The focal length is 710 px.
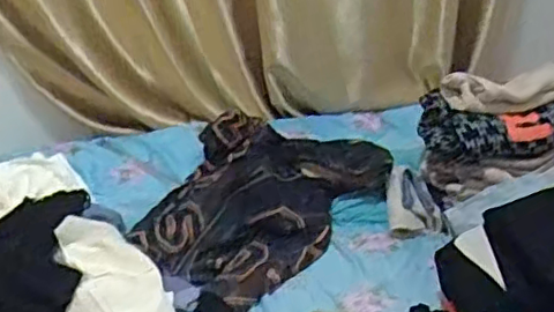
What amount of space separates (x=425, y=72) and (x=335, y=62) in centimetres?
26.1

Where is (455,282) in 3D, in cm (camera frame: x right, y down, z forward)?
(34.8, 24.7, 135.9)

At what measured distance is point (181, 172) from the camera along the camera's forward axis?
1.716m

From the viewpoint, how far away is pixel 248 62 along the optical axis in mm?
1895

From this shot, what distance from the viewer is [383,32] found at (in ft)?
6.517

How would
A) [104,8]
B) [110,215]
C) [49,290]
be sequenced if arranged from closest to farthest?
1. [49,290]
2. [110,215]
3. [104,8]

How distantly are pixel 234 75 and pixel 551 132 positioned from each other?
32.50 inches

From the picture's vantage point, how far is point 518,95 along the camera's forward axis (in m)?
1.689

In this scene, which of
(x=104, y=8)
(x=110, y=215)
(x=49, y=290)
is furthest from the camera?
(x=104, y=8)

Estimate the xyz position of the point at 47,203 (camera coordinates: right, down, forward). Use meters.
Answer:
(-0.462, 0.097, 1.476)

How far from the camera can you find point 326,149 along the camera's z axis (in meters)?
1.676

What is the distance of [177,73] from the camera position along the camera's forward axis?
184.7 cm

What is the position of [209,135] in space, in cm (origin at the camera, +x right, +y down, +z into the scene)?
(-16.5, -5.0, 176.0)

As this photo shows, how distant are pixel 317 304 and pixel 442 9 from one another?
0.877 metres

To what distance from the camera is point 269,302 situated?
4.815ft

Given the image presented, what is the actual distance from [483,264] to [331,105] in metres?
0.797

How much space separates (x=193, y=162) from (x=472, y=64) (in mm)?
841

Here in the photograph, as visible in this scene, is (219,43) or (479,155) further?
(219,43)

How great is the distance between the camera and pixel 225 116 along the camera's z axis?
169.8cm

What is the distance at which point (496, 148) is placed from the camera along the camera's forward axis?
150.7 cm

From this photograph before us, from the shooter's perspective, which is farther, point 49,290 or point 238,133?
point 238,133

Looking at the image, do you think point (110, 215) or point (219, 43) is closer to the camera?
point (110, 215)

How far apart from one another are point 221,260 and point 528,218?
65.8 cm
